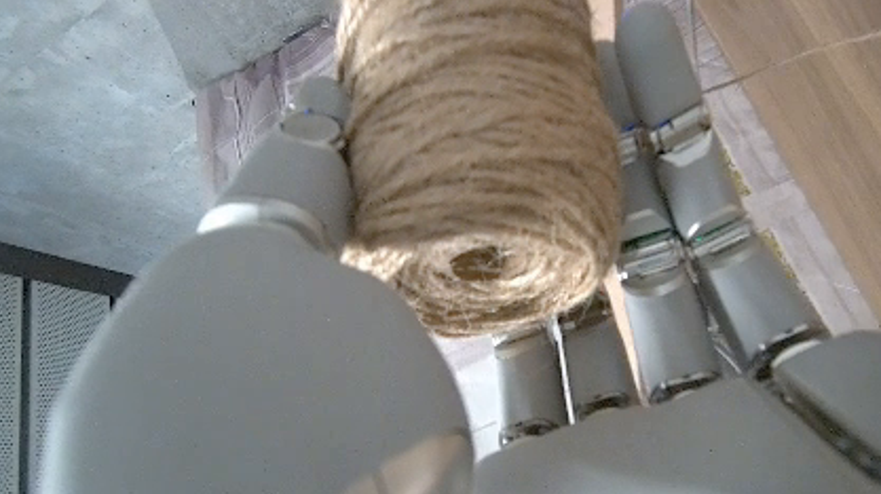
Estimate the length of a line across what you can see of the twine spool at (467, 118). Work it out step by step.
Actual span ≈ 5.3 cm
Edge pixels: (347, 125), (606, 112)
Span in pixels = √((606 - 347)² + (125 - 112)²) = 259 px
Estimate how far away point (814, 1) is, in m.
0.384
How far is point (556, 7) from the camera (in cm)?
9.6
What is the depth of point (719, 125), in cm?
58.4
